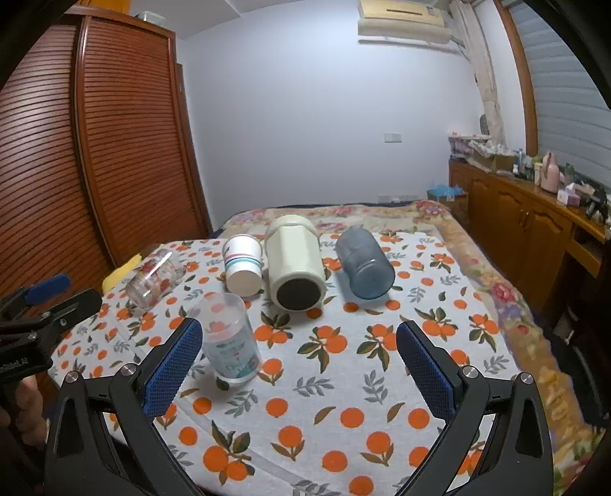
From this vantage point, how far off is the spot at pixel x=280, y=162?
212.6 centimetres
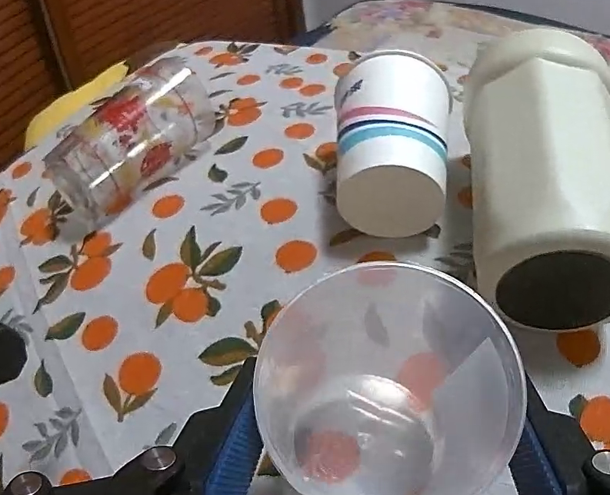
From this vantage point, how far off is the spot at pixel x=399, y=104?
22.0 centimetres
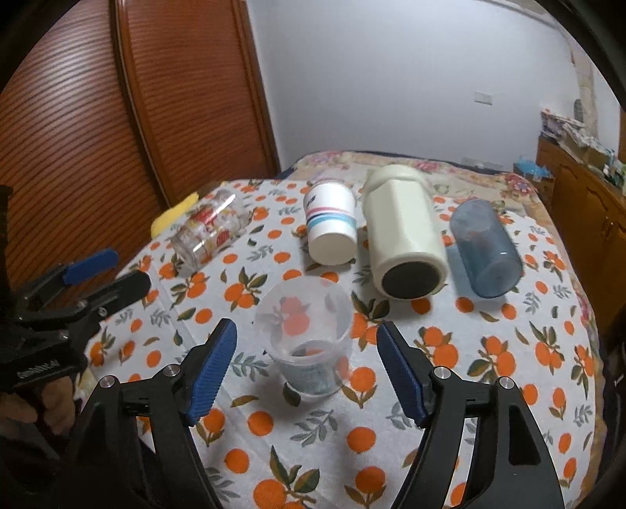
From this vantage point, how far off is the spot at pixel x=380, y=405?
15.1 centimetres
